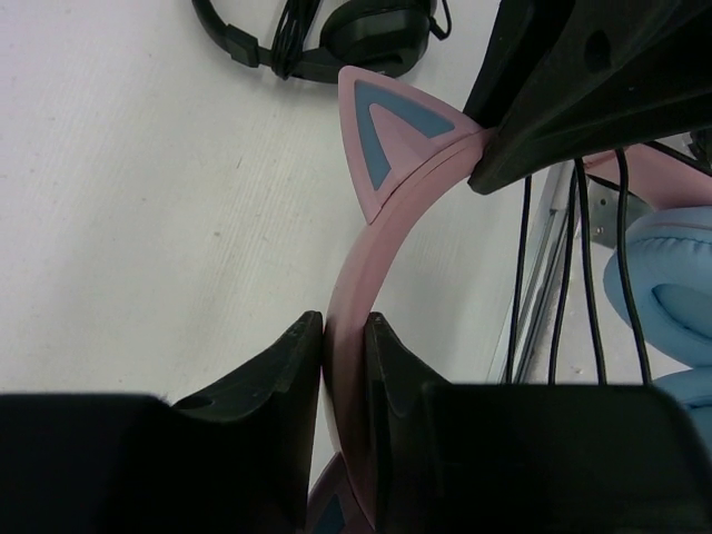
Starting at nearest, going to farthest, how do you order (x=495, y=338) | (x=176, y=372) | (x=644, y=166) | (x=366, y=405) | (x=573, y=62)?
(x=573, y=62) → (x=366, y=405) → (x=644, y=166) → (x=176, y=372) → (x=495, y=338)

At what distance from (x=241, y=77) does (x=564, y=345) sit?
0.38 metres

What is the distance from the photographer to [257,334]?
362 millimetres

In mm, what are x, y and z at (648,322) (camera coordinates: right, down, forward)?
(131, 22, 195)

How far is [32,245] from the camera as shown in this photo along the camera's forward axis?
1.095ft

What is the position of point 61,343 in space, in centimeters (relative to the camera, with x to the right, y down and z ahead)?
(-23.1, 5.5, 33.4)

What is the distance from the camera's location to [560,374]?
402mm

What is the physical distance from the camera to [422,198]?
0.14 m

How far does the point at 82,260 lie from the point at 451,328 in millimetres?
311

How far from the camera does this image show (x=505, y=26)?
11.9cm

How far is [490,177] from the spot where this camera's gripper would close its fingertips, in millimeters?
72

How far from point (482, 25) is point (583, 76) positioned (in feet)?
1.24

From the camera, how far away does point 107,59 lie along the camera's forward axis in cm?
35.0

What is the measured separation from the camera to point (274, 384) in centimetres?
8.5

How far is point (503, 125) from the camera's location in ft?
0.44

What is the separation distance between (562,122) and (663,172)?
2.94 inches

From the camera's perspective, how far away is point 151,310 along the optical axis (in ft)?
1.14

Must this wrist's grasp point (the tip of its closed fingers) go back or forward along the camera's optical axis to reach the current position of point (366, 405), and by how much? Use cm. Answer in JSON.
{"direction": "back", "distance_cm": 2.5}

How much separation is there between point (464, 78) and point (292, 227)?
0.707ft

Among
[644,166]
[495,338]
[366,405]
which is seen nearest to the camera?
[366,405]

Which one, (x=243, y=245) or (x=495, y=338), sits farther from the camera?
(x=495, y=338)

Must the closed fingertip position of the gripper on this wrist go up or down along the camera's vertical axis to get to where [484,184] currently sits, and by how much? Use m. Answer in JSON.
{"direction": "up", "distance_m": 0.049}

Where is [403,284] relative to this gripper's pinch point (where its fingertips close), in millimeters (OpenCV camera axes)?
(45, -6, 237)

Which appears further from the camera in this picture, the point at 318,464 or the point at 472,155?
the point at 318,464

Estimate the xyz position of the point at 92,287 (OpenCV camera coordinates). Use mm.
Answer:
(-210, 12, 340)

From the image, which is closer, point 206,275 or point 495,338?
point 206,275

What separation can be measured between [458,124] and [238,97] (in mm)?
279
